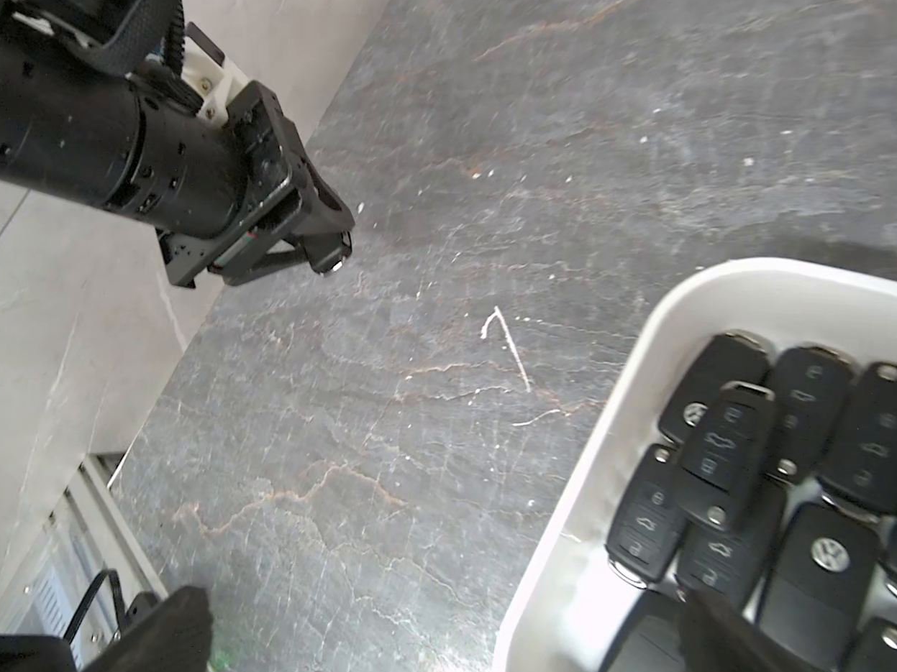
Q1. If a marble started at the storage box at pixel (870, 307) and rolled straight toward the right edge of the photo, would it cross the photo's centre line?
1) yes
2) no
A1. 2)

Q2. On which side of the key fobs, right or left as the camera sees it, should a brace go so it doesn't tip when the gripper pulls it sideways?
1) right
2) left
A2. 2)

